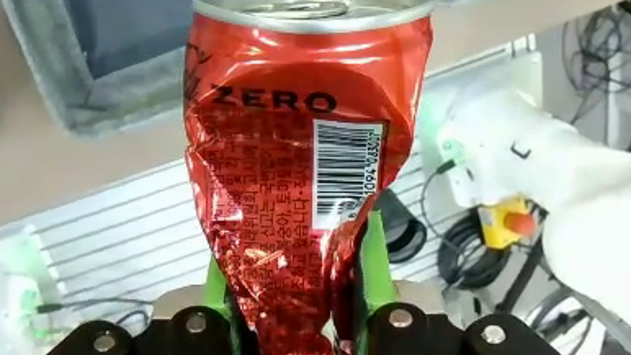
Input: Grasp planning: width of the white barcode label (millimetres)? No need to be exact.
Output: 13mm
Input: Could you estimate how far the dented red metal can is from the camera?
A: 82mm B: 240mm C: 168mm D: 117mm
Output: D: 117mm
Input: Estimate depth: the white barcode label.
A: 25mm B: 114mm C: 53mm
Output: B: 114mm
